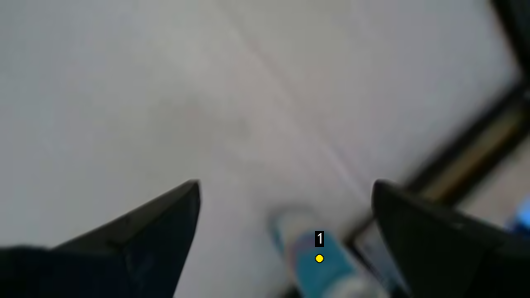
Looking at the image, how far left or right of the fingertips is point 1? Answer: Right 1.3 inches
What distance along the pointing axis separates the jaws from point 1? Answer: Approximately 3.0 inches
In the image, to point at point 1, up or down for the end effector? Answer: Down
